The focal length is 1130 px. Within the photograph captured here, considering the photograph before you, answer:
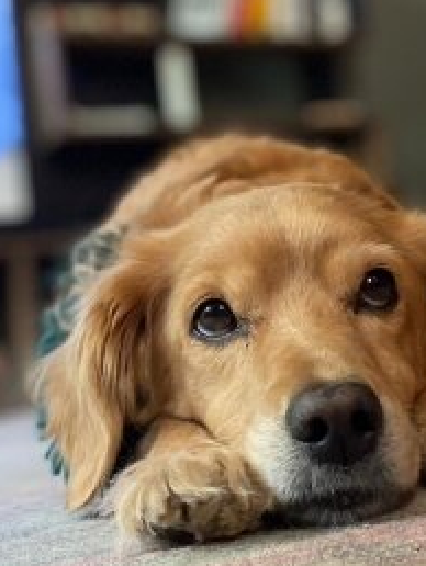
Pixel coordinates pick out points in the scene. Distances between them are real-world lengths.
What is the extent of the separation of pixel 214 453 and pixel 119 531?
4.5 inches

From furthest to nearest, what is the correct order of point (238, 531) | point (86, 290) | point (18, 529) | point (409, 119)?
point (409, 119) > point (86, 290) > point (18, 529) > point (238, 531)

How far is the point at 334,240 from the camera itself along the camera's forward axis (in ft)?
4.20

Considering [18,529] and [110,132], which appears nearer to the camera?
[18,529]

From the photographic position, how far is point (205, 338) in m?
1.29

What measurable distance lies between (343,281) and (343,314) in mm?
49

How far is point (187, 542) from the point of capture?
3.36ft

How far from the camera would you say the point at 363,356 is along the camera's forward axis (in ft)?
3.75

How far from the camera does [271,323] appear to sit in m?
1.22

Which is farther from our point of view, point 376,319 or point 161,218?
point 161,218

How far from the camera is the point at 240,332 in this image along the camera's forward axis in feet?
4.10

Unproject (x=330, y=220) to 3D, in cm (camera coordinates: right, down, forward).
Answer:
(14, -7, 130)

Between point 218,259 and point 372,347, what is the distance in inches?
8.2

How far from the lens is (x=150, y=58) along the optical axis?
434 centimetres

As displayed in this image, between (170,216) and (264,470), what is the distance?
649 mm

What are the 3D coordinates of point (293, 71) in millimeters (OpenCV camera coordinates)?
(331, -876, 4622)

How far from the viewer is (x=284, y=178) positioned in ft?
5.53

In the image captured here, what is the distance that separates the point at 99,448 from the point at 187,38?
118 inches

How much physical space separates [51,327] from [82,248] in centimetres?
14

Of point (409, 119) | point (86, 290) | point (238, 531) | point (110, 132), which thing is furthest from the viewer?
point (409, 119)

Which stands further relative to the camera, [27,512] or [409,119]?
[409,119]

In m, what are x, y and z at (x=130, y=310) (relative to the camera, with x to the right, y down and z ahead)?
(-0.10, 0.03, 1.40)

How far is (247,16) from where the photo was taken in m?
4.22
